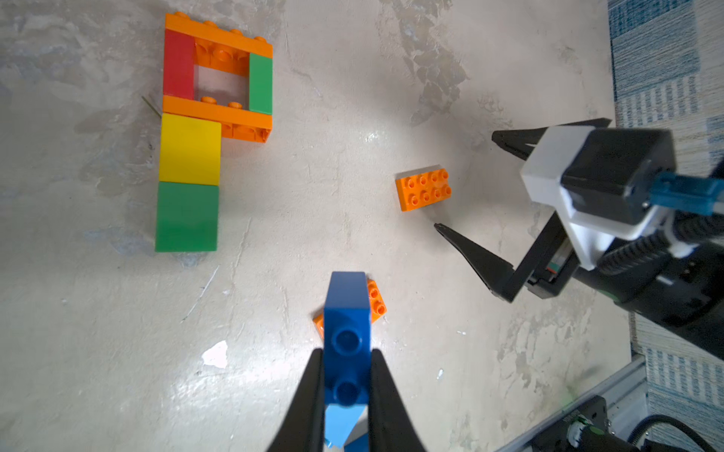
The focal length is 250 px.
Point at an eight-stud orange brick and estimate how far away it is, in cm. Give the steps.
Location: (422, 190)
Edge pixels: (420, 174), (428, 205)
Span in the image = sqrt((428 - 420)^2 + (205 - 174)^2) = 32 px
Real span ≈ 3.1 cm
Distance from the camera = focal length * real span / span in the image = 250 * 3.1 / 32 = 24.2 cm
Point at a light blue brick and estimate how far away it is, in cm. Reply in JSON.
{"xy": [339, 422], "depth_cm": 20.1}
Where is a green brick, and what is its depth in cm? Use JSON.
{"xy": [187, 217], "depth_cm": 15.1}
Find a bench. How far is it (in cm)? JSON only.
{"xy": [117, 351], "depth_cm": 15.7}
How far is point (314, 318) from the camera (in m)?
0.213
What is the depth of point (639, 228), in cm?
12.5
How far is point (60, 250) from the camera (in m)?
0.148
